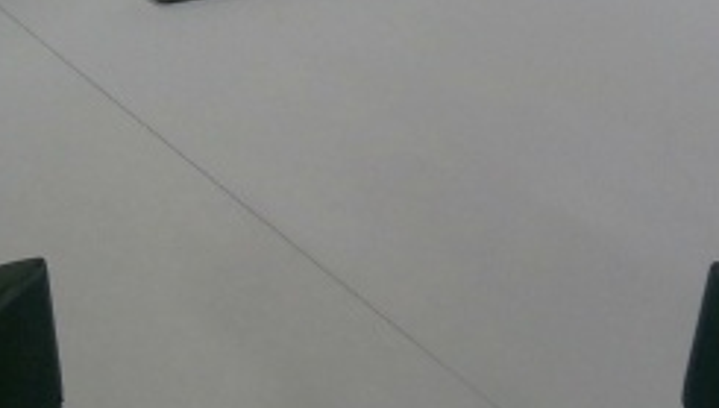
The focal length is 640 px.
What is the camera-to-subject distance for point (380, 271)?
0.21 meters

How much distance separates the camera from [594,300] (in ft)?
0.67

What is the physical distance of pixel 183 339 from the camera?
0.20 meters

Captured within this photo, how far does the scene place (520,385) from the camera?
19.0 centimetres

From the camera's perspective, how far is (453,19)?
0.28 metres

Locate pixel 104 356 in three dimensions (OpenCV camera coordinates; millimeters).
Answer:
(-83, 50, 199)

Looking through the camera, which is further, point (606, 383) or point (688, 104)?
point (688, 104)

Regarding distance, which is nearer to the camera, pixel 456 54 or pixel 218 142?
pixel 218 142

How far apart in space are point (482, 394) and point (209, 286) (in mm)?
95

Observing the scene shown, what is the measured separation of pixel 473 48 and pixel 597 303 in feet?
0.39

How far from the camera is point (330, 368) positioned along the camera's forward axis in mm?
194

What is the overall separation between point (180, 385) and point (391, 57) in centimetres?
15.6

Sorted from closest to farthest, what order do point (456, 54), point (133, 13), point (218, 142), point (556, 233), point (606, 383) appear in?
point (606, 383), point (556, 233), point (218, 142), point (456, 54), point (133, 13)

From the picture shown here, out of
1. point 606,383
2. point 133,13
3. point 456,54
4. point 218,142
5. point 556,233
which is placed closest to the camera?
point 606,383

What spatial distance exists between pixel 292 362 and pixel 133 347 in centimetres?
5.3

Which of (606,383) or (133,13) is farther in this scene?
(133,13)

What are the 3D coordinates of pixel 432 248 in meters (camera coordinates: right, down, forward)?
(0.024, 0.015, 0.217)

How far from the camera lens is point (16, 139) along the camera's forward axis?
253 millimetres

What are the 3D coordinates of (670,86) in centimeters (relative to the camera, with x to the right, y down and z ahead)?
(11.7, -4.4, 25.4)

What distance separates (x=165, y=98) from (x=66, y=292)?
92 millimetres

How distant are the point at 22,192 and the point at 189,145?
67 mm

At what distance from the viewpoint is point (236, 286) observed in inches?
8.33

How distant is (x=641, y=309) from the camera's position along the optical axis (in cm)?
20.2
